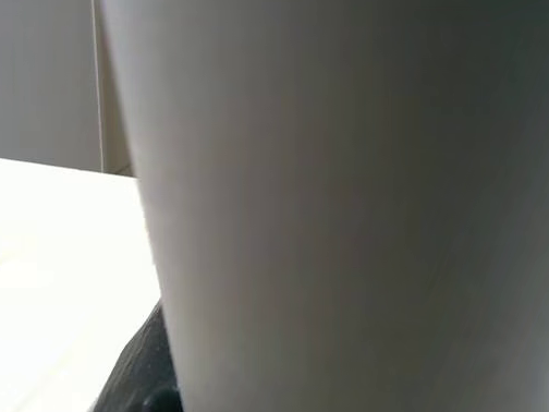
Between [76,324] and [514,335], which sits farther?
[76,324]

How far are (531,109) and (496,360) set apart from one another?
3.1 centimetres

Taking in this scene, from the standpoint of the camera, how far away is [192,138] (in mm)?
52

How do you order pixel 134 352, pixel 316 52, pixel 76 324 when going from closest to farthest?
1. pixel 316 52
2. pixel 134 352
3. pixel 76 324

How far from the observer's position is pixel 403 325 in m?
0.05

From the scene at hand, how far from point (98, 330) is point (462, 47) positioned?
0.26 m

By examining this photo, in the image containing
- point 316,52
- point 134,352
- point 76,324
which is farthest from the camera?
point 76,324

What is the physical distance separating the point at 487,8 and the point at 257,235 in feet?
0.10

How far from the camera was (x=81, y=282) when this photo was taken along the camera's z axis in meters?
0.31

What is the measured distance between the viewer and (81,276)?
0.32m

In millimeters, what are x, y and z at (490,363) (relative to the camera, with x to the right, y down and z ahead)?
(27, 19, 53)

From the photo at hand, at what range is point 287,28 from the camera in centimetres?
4.4

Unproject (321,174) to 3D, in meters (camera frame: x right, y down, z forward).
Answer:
(0.005, -0.003, 0.046)

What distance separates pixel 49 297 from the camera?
0.949 ft

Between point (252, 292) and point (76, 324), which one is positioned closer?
point (252, 292)

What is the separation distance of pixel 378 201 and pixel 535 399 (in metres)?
0.04

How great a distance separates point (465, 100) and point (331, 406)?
0.135 feet

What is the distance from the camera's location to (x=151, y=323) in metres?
0.07

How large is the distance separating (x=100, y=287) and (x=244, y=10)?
295 mm

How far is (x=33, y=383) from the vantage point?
0.703ft

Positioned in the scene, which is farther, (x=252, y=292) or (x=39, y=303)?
(x=39, y=303)

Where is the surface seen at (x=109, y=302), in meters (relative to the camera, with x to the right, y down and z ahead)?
(-0.107, 0.063, 0.286)

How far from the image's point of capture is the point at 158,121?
5.4 centimetres
